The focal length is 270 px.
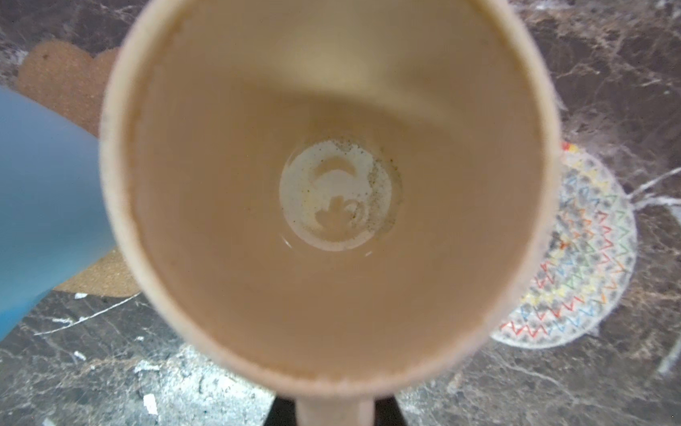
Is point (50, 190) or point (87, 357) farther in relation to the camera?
point (87, 357)

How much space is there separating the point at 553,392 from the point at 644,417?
0.177 feet

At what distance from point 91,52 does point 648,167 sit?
12.24 inches

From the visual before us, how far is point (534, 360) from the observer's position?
158 millimetres

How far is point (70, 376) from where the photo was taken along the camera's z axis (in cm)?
14.6

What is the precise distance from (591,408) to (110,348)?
0.269 metres

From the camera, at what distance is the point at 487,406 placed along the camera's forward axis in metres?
0.158

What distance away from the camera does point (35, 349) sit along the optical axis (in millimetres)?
144

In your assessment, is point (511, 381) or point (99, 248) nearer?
point (99, 248)

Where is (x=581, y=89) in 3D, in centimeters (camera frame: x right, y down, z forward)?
(13.3, -6.4, 15.2)

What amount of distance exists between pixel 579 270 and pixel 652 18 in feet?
0.450

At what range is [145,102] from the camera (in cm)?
5.2

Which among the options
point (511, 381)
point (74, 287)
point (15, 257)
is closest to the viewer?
point (15, 257)

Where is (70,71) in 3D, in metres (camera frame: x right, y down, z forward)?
(-0.138, -0.068, 0.132)

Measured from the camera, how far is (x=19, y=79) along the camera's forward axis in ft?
0.430

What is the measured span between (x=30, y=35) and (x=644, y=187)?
34.5 cm

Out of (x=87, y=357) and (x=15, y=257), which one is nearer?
(x=15, y=257)

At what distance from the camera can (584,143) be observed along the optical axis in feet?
0.506

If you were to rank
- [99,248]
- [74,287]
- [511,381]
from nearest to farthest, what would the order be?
1. [99,248]
2. [74,287]
3. [511,381]

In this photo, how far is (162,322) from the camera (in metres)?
0.147

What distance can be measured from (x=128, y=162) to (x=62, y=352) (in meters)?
0.167

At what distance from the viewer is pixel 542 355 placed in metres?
0.159

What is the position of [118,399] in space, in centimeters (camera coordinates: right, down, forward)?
(-12.2, 9.5, 14.8)
